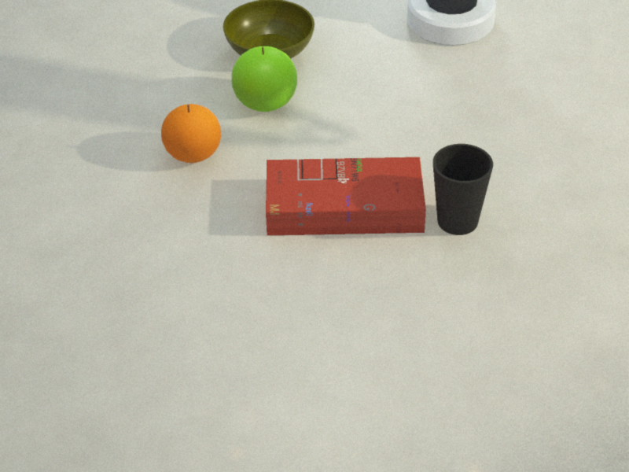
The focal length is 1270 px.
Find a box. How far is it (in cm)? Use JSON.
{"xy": [344, 196], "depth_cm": 143.5}
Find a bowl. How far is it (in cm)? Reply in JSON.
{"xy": [269, 27], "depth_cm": 172.3}
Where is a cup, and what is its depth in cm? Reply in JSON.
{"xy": [457, 195], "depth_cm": 138.9}
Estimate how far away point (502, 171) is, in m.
1.52
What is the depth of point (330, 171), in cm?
146.6
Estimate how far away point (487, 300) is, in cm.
136.6
